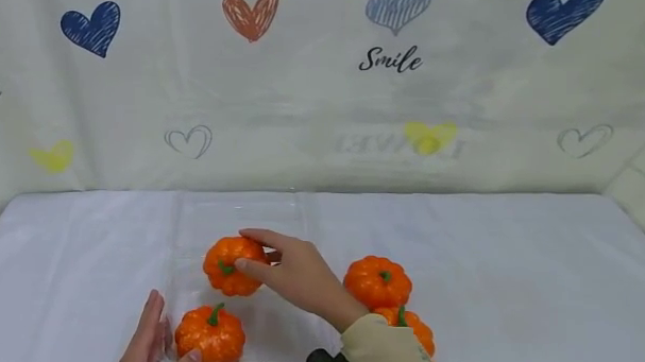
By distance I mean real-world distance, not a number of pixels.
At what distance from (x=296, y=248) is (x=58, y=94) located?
0.42m

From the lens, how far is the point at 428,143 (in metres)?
0.87

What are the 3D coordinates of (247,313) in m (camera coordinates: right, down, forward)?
(-0.098, 0.193, 0.665)

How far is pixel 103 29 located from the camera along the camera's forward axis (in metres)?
0.61

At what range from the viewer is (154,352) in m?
0.56

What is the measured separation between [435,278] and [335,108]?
0.31m

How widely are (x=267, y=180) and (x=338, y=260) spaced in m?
0.21

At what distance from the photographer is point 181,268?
27.92 inches

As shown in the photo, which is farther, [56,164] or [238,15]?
[56,164]

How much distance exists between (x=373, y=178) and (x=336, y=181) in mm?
63

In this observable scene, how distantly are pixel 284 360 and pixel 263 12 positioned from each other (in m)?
0.50

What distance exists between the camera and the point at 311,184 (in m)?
0.91

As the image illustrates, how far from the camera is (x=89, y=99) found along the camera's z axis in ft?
2.24

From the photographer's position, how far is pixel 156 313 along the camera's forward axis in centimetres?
58.2

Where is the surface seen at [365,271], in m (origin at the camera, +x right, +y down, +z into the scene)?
(0.053, 0.131, 0.700)

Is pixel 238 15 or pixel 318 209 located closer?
pixel 238 15

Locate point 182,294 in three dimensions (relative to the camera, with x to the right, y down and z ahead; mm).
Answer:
(-191, 175, 678)

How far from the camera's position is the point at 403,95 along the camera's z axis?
792 mm

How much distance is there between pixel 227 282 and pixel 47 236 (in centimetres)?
34.0

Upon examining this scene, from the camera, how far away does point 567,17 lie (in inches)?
27.86
